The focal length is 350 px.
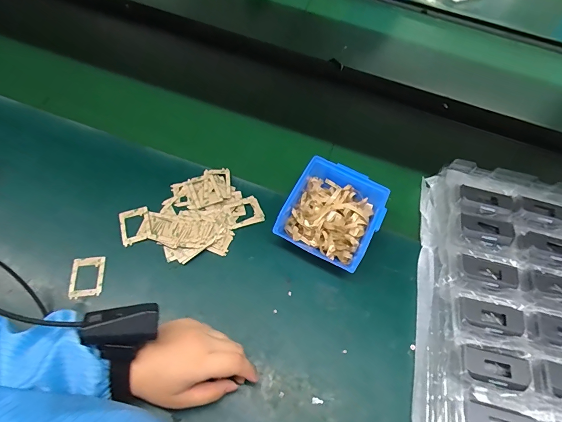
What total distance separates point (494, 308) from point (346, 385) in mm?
209

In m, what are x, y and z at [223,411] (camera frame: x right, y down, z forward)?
(-0.067, 0.233, 0.403)

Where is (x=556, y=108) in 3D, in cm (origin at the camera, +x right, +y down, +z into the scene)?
(61.1, -22.7, 76.9)

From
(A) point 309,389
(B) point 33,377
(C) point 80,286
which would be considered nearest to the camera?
(B) point 33,377

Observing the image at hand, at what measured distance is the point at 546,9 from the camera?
3.475 feet

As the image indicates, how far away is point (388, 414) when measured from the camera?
41.2 cm

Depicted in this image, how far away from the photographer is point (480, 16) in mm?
952

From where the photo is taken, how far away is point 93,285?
465mm

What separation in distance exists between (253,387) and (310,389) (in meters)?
0.07

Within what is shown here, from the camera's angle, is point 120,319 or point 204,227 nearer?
point 120,319

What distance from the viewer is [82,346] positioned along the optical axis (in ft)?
1.10

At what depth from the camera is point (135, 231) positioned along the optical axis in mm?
507

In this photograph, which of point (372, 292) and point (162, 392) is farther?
point (372, 292)

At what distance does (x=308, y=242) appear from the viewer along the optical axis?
1.600 ft

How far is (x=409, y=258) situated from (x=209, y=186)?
12.39 inches

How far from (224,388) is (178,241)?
200 mm

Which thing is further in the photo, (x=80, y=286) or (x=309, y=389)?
(x=80, y=286)

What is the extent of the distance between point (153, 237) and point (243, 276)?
141 mm

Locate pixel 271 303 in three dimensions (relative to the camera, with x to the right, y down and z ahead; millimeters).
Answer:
(-13, 124, 465)

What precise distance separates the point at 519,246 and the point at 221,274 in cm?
41.5

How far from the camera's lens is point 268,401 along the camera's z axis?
1.352ft

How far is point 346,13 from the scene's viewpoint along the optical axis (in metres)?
0.83

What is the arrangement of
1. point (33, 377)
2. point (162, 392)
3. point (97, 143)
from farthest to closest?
point (97, 143) → point (162, 392) → point (33, 377)
